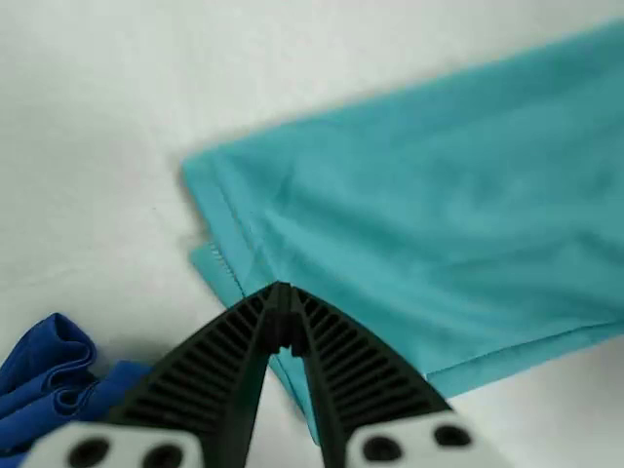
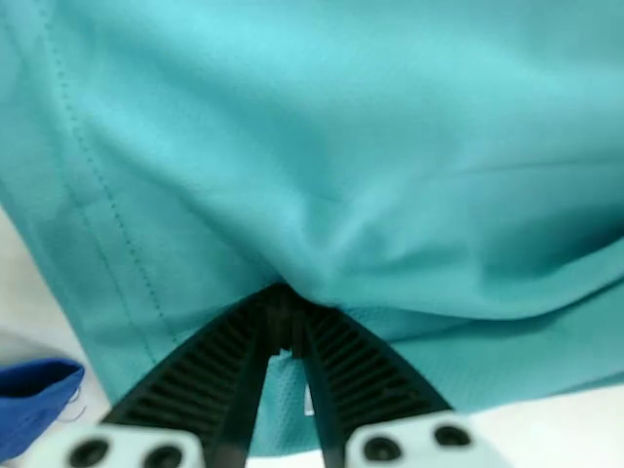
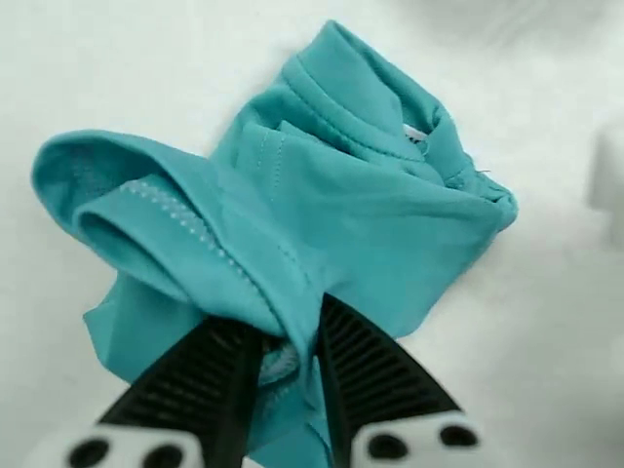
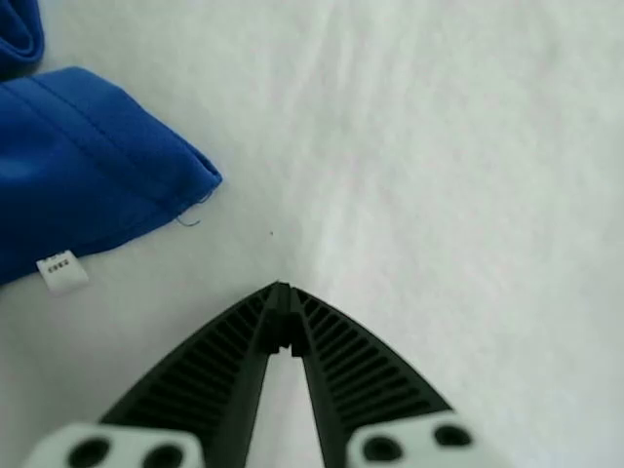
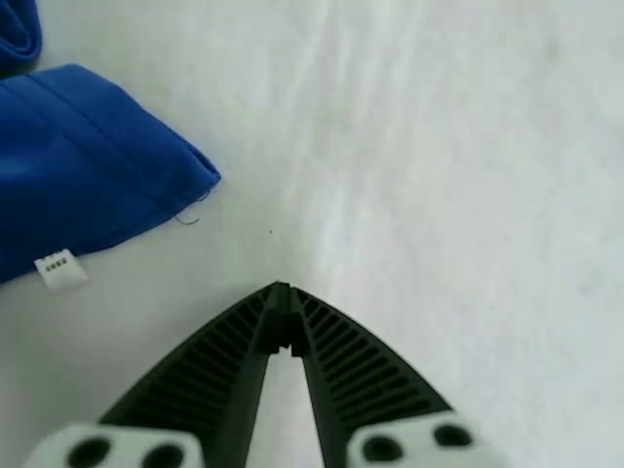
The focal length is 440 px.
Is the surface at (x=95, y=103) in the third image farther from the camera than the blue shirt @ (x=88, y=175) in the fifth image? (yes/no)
yes
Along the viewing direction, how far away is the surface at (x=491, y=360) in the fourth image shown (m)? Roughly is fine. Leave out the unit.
0.13
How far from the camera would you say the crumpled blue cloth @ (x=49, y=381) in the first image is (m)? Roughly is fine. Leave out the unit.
0.21
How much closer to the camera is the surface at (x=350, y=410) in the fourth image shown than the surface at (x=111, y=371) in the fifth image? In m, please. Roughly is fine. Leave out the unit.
0.07
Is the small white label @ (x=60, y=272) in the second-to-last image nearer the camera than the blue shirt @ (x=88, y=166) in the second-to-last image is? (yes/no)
no
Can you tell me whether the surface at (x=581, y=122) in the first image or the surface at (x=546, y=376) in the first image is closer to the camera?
surface at (x=581, y=122) in the first image
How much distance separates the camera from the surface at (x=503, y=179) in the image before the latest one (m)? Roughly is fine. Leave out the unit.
0.13
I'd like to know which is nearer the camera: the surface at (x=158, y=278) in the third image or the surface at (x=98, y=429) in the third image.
surface at (x=98, y=429) in the third image
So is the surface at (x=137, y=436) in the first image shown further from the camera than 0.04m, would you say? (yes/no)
yes
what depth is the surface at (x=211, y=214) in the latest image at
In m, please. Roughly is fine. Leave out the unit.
0.14
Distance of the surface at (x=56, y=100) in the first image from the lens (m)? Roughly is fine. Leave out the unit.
0.19
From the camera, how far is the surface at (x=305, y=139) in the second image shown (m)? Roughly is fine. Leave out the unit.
0.11
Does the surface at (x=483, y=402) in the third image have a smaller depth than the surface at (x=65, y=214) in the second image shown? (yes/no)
no
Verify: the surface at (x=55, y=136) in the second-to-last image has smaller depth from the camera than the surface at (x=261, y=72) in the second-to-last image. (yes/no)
yes
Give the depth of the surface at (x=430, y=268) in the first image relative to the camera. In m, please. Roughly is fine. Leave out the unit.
0.21
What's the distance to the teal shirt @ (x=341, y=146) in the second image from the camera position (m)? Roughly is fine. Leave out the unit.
0.11
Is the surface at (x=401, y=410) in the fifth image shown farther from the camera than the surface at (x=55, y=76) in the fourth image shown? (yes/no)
no
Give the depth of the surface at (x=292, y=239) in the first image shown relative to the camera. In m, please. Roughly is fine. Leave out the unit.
0.21
